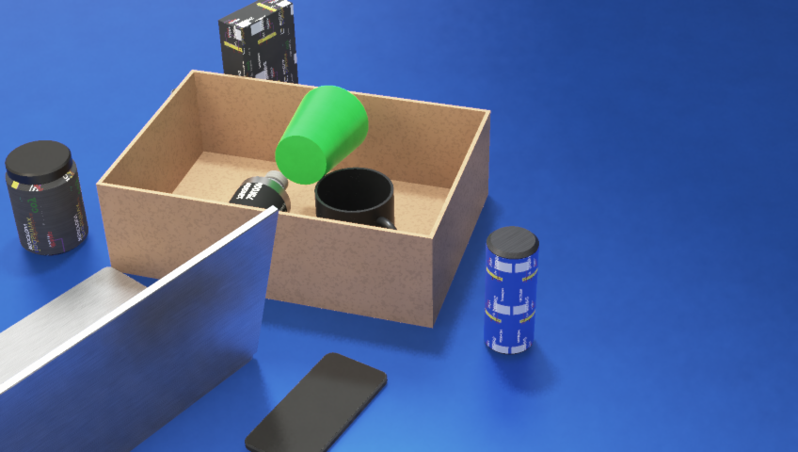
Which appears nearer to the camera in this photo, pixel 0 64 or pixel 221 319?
pixel 221 319

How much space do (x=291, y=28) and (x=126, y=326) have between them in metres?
0.633

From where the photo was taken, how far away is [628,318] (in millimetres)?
1426

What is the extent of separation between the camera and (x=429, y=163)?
5.289 feet

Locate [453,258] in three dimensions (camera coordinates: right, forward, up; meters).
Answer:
(0.060, 1.468, -0.036)

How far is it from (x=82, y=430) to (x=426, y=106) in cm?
59.6

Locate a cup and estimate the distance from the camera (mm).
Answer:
[321,134], 1451 mm

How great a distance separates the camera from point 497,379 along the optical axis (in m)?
1.352

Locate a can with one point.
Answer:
(510,289)

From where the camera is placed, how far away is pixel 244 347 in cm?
134.8

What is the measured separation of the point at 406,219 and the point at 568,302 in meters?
0.235

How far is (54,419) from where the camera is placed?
1126 millimetres

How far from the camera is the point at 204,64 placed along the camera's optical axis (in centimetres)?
189.3

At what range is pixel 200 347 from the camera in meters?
1.270

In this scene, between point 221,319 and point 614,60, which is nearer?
point 221,319

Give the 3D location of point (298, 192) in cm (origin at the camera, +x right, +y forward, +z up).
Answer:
(-12.3, 162.4, 4.1)

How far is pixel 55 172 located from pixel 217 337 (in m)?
0.326

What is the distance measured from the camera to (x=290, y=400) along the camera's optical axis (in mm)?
1320

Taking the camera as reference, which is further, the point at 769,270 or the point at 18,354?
the point at 769,270
